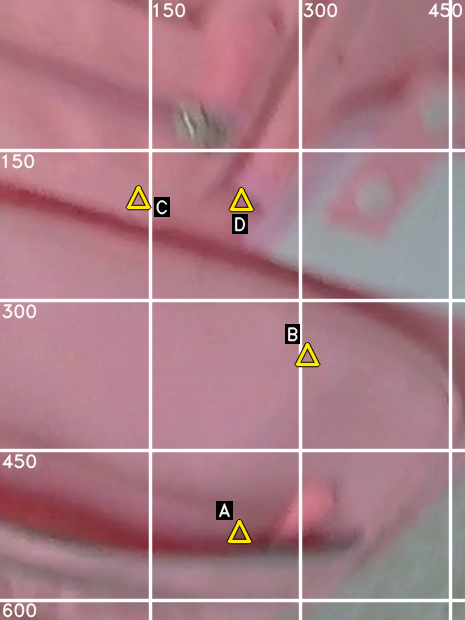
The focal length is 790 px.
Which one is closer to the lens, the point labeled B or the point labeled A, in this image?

the point labeled B

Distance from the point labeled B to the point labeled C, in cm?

8.2 cm

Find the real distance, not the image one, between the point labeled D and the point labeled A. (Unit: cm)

14.0 cm

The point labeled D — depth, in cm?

23.8 cm

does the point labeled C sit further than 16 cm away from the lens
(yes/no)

yes

